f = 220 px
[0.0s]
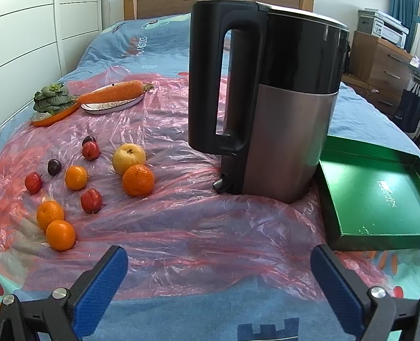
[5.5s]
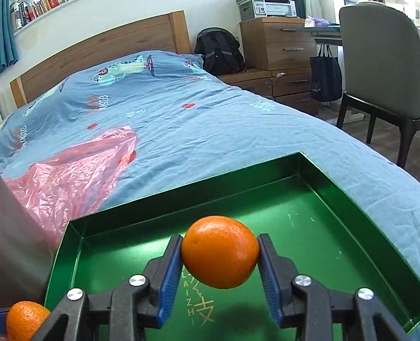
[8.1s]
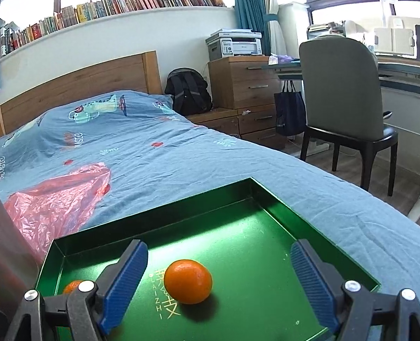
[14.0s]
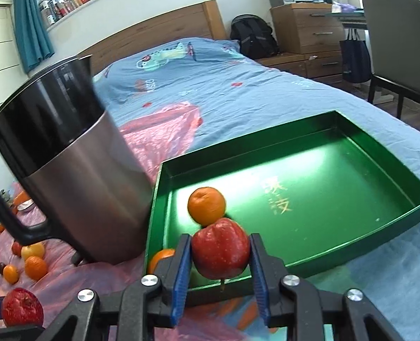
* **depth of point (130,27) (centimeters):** 137.7
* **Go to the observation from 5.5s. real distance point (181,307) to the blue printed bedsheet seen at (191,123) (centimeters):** 39.7
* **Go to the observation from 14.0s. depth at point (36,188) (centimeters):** 17.1
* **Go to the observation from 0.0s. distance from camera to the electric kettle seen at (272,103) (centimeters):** 19.7
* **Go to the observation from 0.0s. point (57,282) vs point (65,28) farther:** point (65,28)
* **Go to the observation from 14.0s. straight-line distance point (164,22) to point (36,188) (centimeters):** 172.9
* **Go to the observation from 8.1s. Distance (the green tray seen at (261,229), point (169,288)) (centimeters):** 13.2
